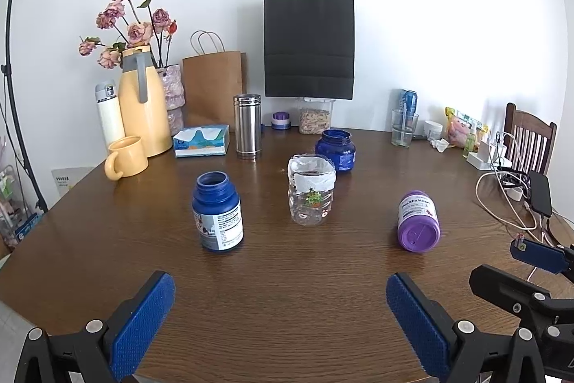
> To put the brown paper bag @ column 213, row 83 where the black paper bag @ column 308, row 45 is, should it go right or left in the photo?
Right.
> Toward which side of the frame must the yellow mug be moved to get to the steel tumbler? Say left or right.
Right.
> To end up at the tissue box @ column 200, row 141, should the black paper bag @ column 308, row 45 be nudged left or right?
Left.
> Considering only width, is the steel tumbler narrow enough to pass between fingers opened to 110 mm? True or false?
True.
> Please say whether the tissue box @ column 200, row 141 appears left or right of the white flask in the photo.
Right.
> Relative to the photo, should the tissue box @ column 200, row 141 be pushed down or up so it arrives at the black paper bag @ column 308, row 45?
Up.
